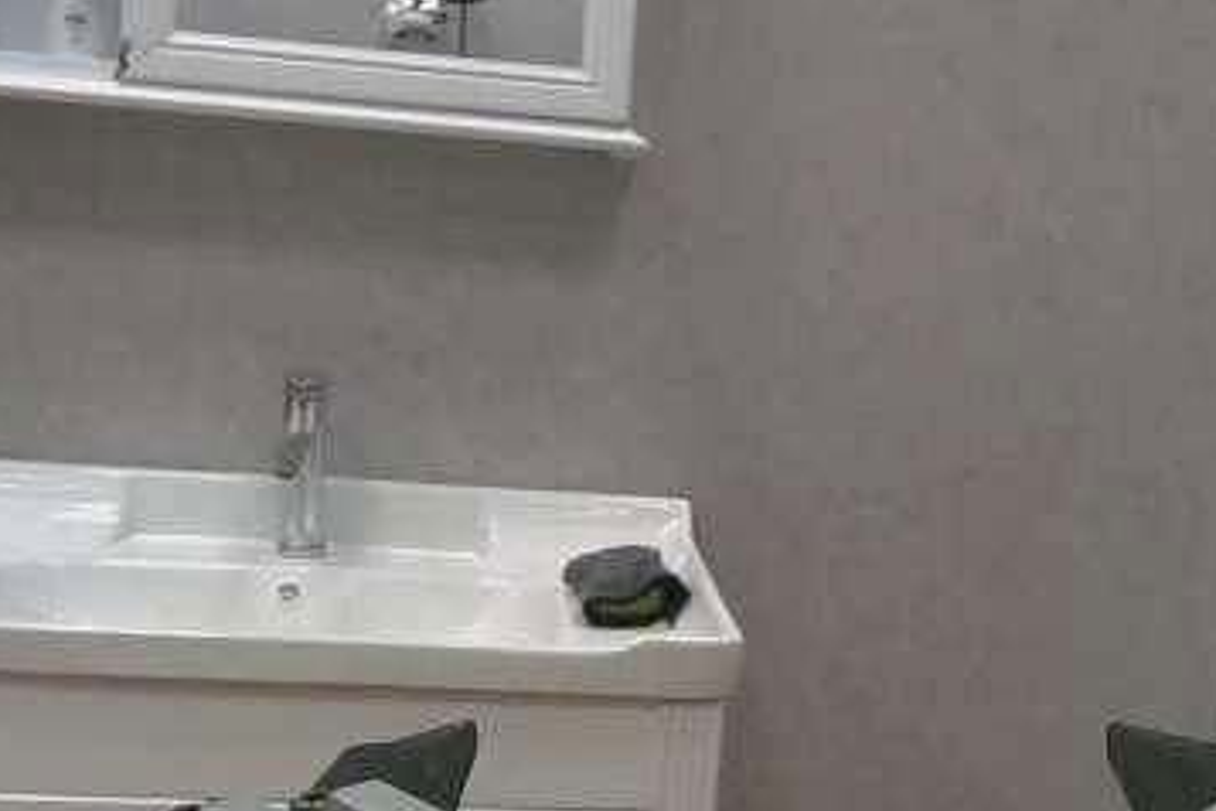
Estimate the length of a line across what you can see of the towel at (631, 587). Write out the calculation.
Actual size ≈ 11.1 cm
Edge pixels: (567, 587), (686, 587)
Size in the image = 686 − 567 = 119 px
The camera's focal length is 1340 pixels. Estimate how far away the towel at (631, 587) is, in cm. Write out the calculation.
Depth = focal length × actual size ÷ size in the image = 1340 × 11.1 ÷ 119 = 125.0 cm
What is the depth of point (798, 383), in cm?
149.0
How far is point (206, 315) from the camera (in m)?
1.394
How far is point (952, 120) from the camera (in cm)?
147.3
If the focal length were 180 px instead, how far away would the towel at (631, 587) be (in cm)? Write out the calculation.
Depth = focal length × actual size ÷ size in the image = 180 × 11.1 ÷ 119 = 16.8 cm
